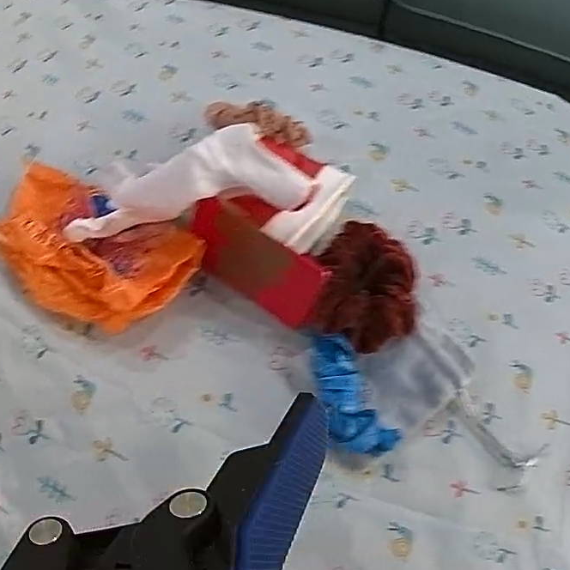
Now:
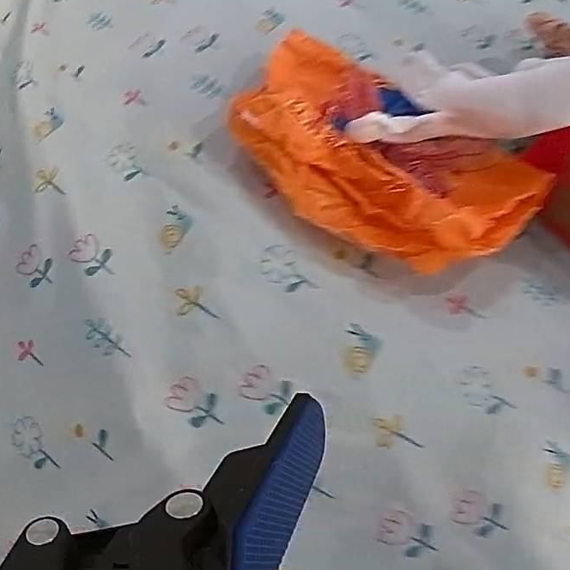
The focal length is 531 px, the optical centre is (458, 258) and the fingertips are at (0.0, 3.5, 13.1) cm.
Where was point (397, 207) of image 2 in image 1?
[100, 286]
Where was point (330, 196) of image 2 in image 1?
[58, 285]
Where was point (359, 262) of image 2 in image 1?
[82, 330]
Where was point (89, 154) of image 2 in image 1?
out of view
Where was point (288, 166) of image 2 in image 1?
[29, 269]
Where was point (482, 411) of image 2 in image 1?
[168, 430]
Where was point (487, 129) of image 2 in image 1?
[153, 215]
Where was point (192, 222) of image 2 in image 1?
out of view
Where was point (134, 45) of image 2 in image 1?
out of view
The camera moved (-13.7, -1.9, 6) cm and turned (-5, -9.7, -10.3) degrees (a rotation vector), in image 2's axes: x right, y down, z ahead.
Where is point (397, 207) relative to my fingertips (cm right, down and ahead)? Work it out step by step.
Match in image 1: (100, 286)
Lens distortion: too large to triangulate
Depth ≈ 23.1 cm
Right of the camera = (x - centre x) · depth / focal length = (397 - 458) · 23.1 / 531 = -2.7 cm
Down from the camera = (y - centre y) · depth / focal length = (207 - 258) · 23.1 / 531 = -2.2 cm
Offset = (right, down, depth) - fingertips = (-2.7, -2.2, 23.1) - (0.0, 3.5, 13.1) = (-2.7, -5.7, 10.0) cm
Between the fingers? no
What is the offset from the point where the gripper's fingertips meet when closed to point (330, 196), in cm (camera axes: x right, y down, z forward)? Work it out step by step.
Match in image 1: (58, 285)
Lens distortion: too large to triangulate
Depth ≈ 22.9 cm
Right of the camera = (x - centre x) · depth / focal length = (330 - 458) · 22.9 / 531 = -5.5 cm
Down from the camera = (y - centre y) · depth / focal length = (196 - 258) · 22.9 / 531 = -2.7 cm
Offset = (right, down, depth) - fingertips = (-5.5, -2.7, 22.9) - (0.0, 3.5, 13.1) = (-5.5, -6.2, 9.8) cm
Between the fingers? no
